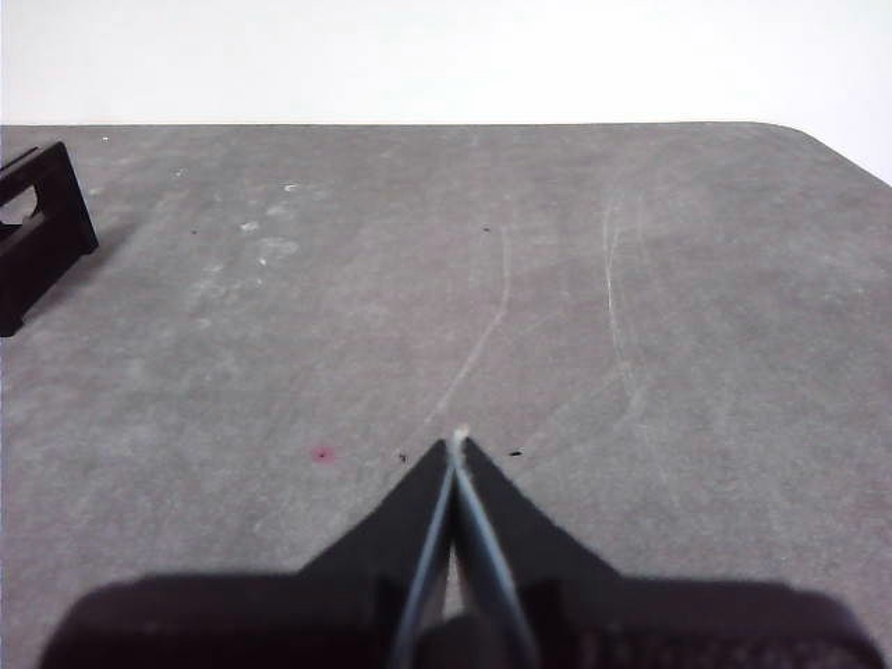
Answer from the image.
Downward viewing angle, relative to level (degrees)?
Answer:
35
